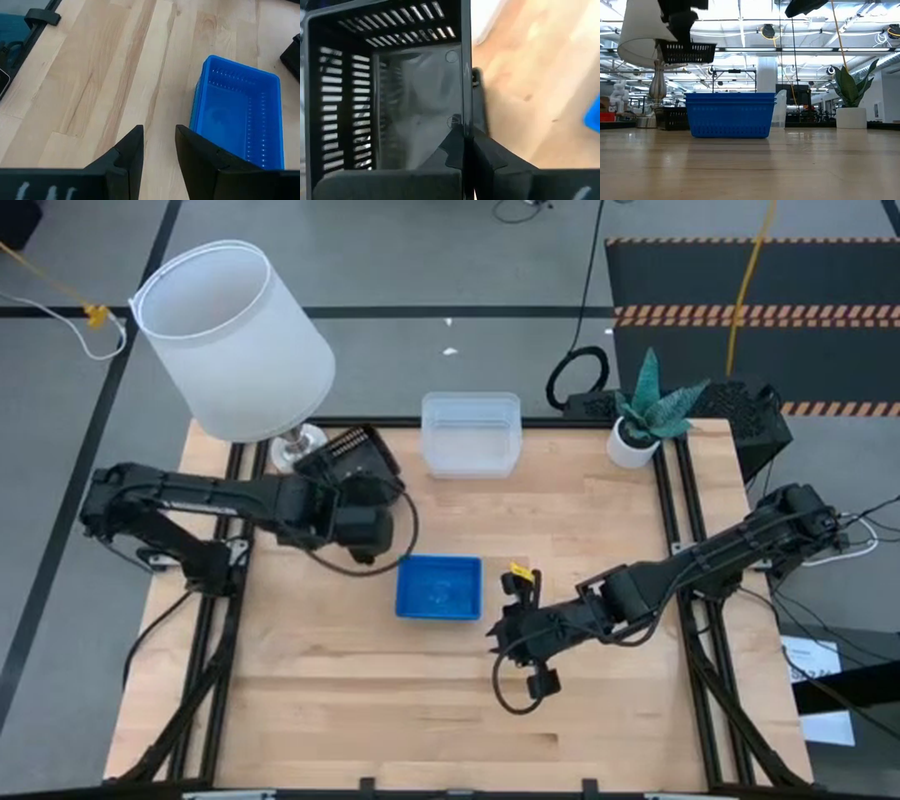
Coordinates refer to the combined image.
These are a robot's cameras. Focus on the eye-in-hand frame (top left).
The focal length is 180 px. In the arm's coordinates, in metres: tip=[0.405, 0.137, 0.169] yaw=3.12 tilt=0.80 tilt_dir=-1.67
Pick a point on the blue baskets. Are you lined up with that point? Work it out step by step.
Blue baskets: at (241, 116)
Where the gripper would land, going straight down: (139, 162)
Gap right in the picture: about 0.171 m
Gap up in the picture: about 0.076 m
Picture right, in the arm's axes = (cos(yaw), sin(yaw)) = (cos(3.12), sin(3.12)) = (-1.000, 0.022)
Picture up, in the arm's axes = (-sin(yaw), cos(yaw)) = (-0.022, -1.000)
Move = gap right * picture right + gap up * picture up = 0.171 * (-1.000, 0.022) + 0.076 * (-0.022, -1.000) = (-0.173, -0.072) m
Goal = tip + move = (0.405, 0.137) + (-0.173, -0.072) = (0.232, 0.065) m
Distance to move = sqrt((-0.173)^2 + (-0.072)^2) = 0.187 m
Lined up (within 0.02 m)? 0.187 >= 0.02, so no
